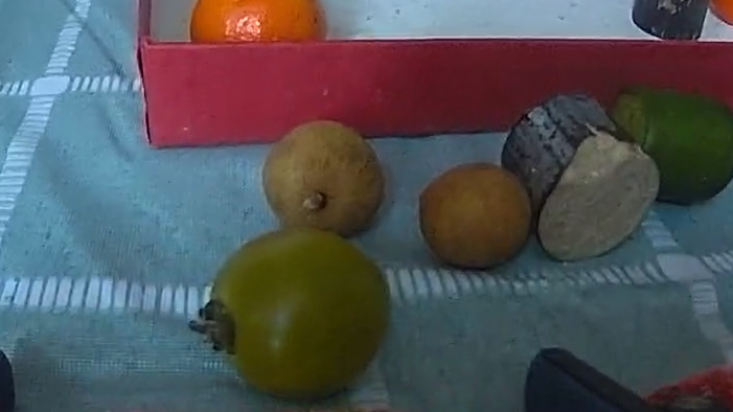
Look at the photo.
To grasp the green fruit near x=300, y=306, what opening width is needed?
~3.4 cm.
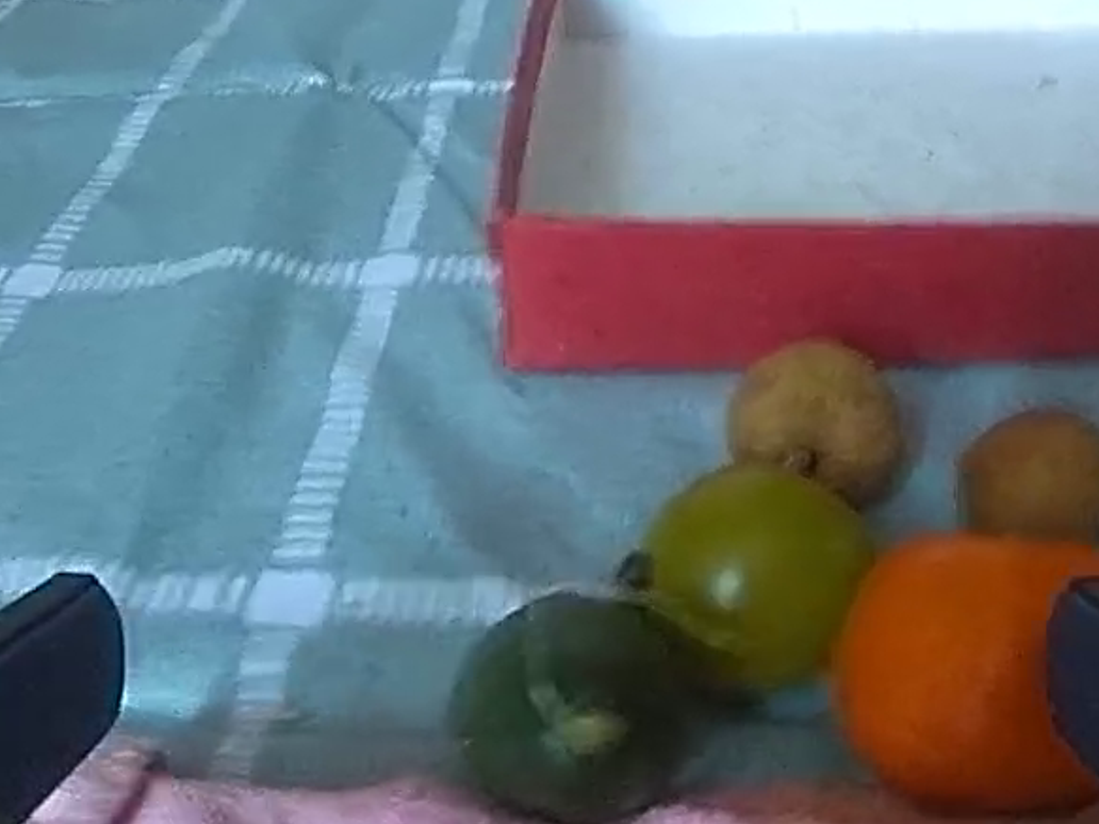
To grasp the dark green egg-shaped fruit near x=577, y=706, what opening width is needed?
~3.0 cm.
